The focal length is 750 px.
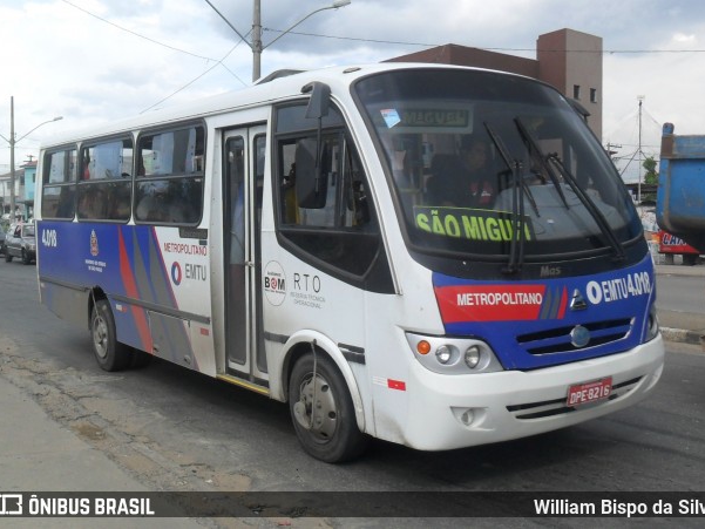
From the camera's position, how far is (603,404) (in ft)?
15.9

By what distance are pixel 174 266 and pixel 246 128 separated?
1648 millimetres

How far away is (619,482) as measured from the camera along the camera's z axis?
4841 millimetres

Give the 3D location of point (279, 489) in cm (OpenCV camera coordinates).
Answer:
(-47, 145, 482)

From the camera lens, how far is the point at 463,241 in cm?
444

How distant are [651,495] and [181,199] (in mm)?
4585

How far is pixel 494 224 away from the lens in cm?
455

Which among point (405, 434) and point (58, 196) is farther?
point (58, 196)

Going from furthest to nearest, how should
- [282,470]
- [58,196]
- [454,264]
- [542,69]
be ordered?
[542,69]
[58,196]
[282,470]
[454,264]

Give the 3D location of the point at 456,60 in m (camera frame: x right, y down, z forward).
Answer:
(4.60, -9.00, 32.97)

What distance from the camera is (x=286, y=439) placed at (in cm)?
591

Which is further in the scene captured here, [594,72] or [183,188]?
[594,72]

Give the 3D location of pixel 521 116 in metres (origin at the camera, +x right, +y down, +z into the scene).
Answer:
(1.15, -1.01, 5.10)

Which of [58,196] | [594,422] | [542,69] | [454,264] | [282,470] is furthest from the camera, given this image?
[542,69]

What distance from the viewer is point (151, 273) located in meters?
7.44

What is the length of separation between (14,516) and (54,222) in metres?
6.27

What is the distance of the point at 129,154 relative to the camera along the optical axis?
8061 millimetres

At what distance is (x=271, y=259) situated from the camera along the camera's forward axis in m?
5.61

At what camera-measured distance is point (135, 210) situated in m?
7.80

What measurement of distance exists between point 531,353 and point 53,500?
3.07m

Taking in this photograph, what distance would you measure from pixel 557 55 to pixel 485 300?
4046cm

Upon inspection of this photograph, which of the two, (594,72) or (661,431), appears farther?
(594,72)

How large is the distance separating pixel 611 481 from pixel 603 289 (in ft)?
4.12
